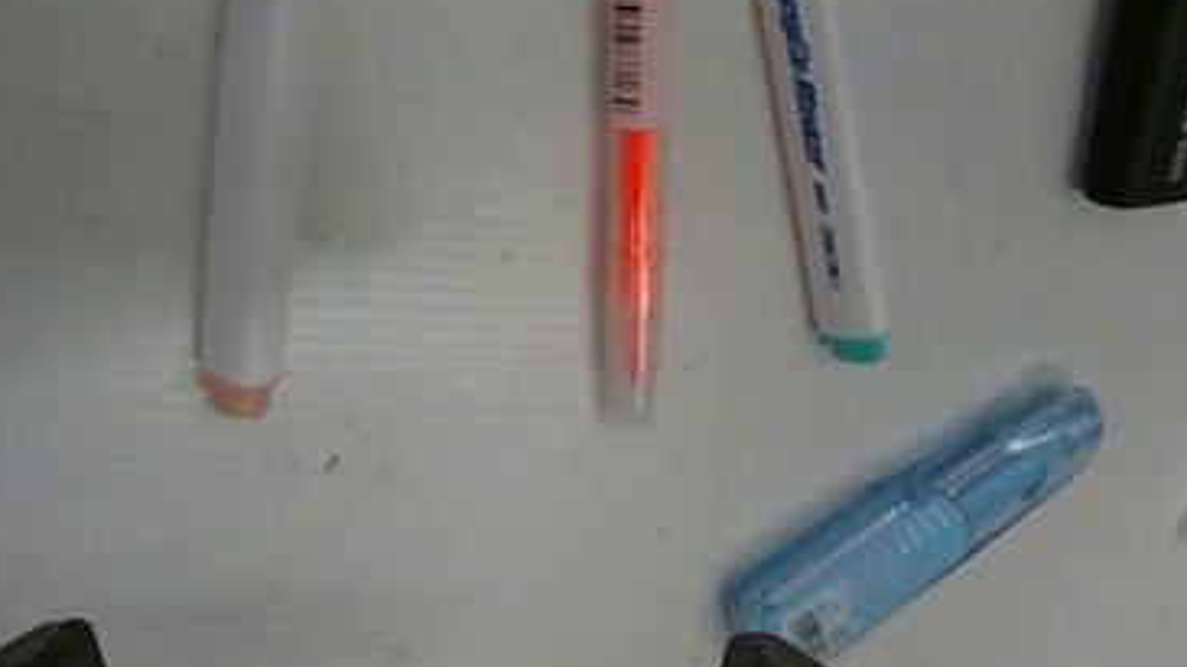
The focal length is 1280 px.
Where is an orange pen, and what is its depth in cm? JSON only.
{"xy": [639, 82], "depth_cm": 19.8}
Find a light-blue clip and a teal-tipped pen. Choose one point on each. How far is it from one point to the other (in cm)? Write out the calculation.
Light-blue clip: at (915, 518), depth ≈ 25.3 cm
Teal-tipped pen: at (798, 47), depth ≈ 20.4 cm
Difference in the image plane ≈ 8.4 cm
Depth difference = 25.3 - 20.4 = 4.9 cm
Total distance = sqrt(difference in the image plane^2 + depth difference^2) = sqrt(8.4^2 + 4.9^2) = 9.7 cm
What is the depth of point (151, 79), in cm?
18.3
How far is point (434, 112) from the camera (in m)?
0.198
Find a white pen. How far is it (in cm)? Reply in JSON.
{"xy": [255, 82], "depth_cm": 18.7}
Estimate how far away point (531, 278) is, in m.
0.216
